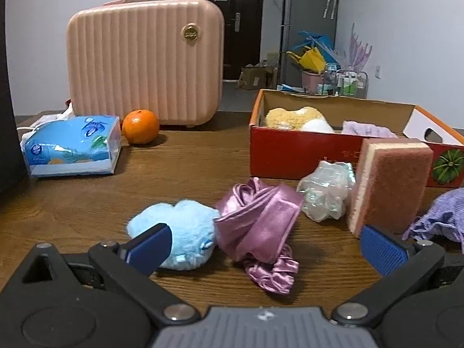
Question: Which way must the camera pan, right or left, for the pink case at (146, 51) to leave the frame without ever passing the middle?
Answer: Right

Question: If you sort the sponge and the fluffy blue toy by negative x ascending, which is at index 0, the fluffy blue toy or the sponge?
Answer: The sponge

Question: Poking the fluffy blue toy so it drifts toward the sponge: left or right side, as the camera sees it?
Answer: Left

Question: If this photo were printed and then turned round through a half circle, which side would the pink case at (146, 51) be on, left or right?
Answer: Right

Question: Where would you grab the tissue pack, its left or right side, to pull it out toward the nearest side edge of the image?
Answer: Left

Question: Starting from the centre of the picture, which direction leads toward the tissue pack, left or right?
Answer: Left

